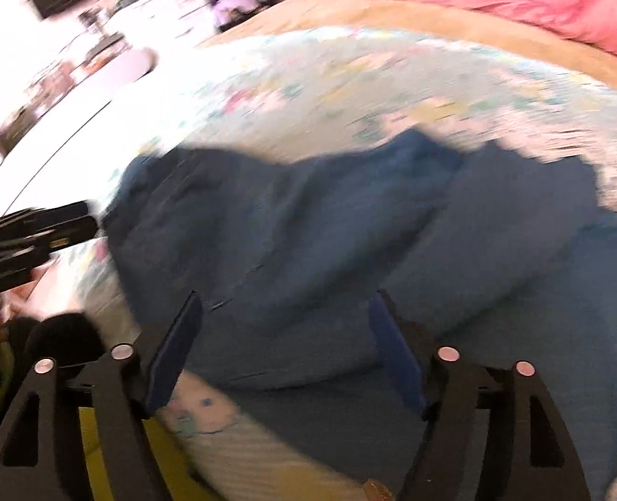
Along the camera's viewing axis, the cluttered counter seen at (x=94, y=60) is 94.8 centimetres out.
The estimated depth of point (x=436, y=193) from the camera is 18.5 centimetres.
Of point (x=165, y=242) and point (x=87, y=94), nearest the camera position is point (x=165, y=242).
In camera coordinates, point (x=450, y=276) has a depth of 14.6 centimetres.
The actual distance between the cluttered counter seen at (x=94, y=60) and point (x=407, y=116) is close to 161.3 centimetres.
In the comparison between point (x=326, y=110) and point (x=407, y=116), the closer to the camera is point (x=407, y=116).
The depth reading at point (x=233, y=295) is 18.6 centimetres.
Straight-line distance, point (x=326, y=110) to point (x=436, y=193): 18.5 centimetres.
